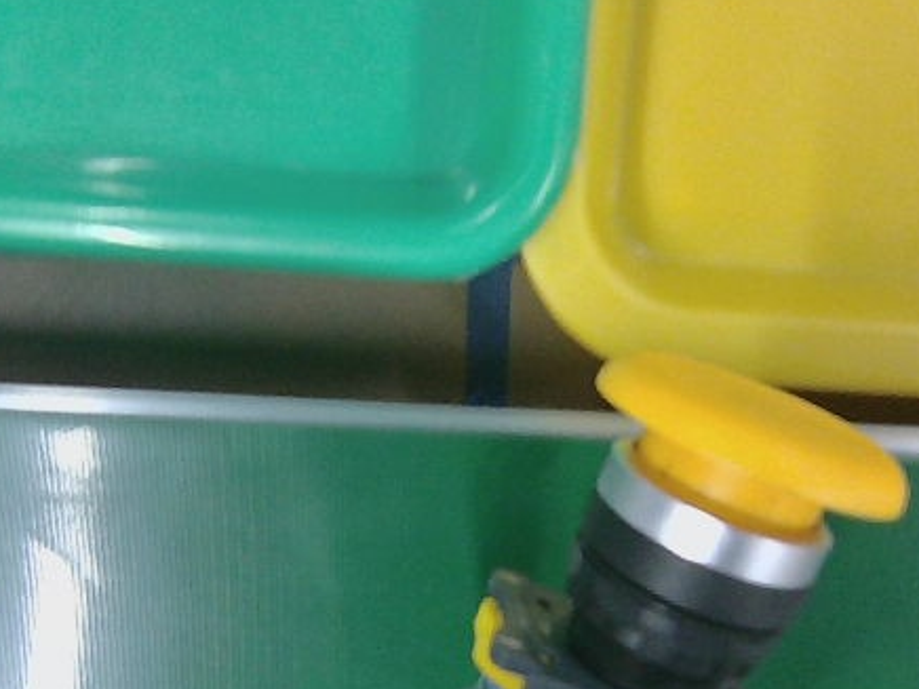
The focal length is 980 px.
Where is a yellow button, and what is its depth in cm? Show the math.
Position in the image: (738, 447)
Opposite edges: (606, 397), (901, 515)
Size in the image = √((901 − 606)² + (515 − 397)²) = 318 px
Physical size ≈ 4.0 cm
Distance = focal length × physical size ÷ size in the image = 980 × 4.0 ÷ 318 = 12.3 cm
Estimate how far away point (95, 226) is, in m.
0.193
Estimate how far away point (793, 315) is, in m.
0.205
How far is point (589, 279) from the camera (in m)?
0.198
